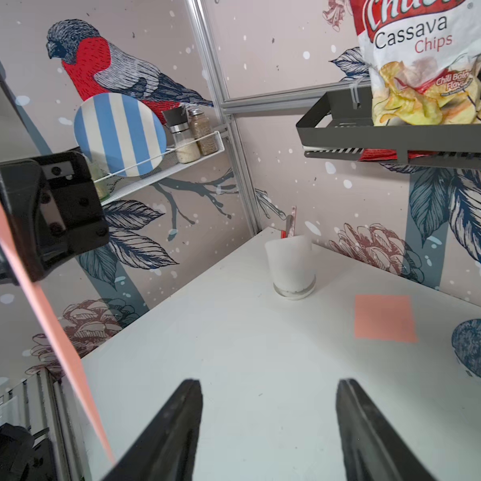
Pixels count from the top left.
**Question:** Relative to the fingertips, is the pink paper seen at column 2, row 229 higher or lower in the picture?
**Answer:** higher

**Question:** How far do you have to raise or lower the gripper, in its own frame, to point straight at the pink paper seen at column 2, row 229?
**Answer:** 32 millimetres up

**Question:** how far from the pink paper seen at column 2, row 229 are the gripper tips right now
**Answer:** around 148 millimetres

